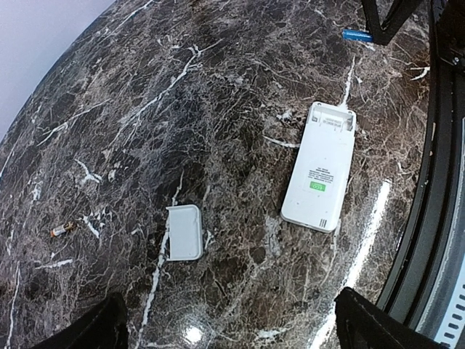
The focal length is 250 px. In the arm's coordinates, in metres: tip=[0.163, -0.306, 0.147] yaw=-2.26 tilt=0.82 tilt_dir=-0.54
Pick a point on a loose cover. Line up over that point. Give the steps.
Loose cover: at (184, 232)
Where the gripper would land: (255, 287)
Offset right in the picture ≈ -0.069 m
Offset up in the picture ≈ 0.056 m
Picture right, in the arm's axes = (cos(yaw), sin(yaw)) = (cos(-2.26), sin(-2.26)) = (-0.636, -0.772)
Picture up, in the arm's axes = (-sin(yaw), cos(yaw)) = (0.772, -0.636)
Move = offset right * picture right + offset up * picture up = -0.069 * (-0.636, -0.772) + 0.056 * (0.772, -0.636) = (0.087, 0.018) m
New position = tip + move = (0.163, -0.306) + (0.087, 0.018) = (0.250, -0.288) m
Length of the move = sqrt(0.087^2 + 0.018^2) = 0.089 m
Already lined up (within 0.02 m)? 0.089 >= 0.02, so no
